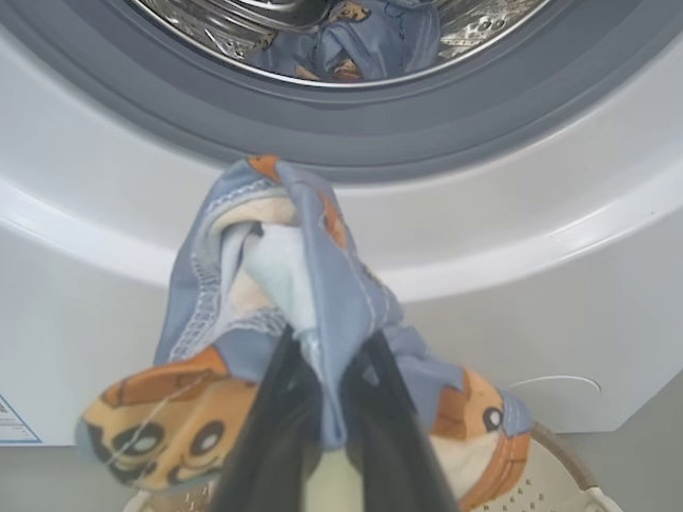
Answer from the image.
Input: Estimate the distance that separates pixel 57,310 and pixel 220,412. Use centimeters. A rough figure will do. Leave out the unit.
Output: 25
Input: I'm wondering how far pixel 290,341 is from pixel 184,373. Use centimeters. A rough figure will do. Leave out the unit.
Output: 2
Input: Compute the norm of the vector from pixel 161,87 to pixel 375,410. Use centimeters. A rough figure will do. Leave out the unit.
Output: 20
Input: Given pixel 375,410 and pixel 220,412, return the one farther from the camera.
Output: pixel 220,412
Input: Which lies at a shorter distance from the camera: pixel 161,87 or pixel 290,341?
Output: pixel 290,341
